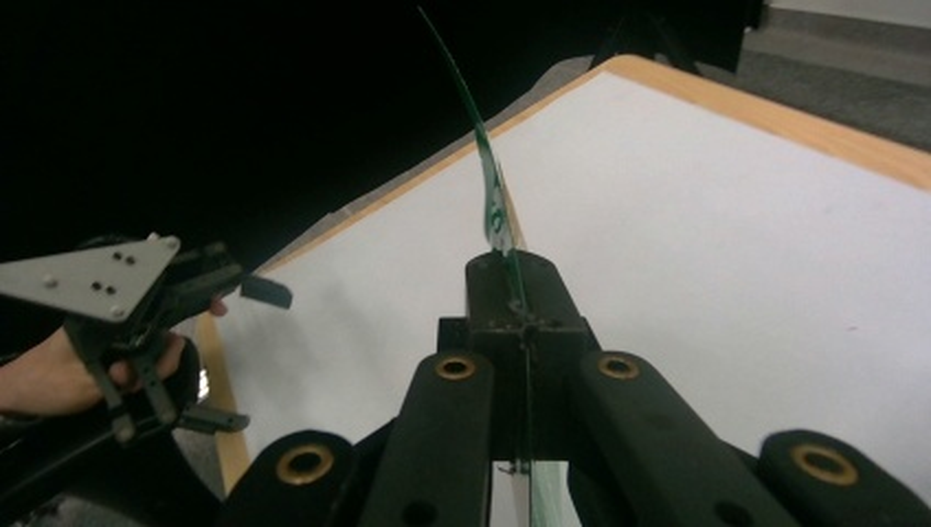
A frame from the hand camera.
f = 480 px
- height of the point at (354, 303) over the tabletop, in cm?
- 0.0 cm
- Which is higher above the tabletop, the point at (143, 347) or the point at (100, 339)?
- the point at (100, 339)
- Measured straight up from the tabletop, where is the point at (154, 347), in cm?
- 9.2 cm
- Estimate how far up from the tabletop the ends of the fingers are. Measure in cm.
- 21.3 cm
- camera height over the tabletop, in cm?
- 30.1 cm
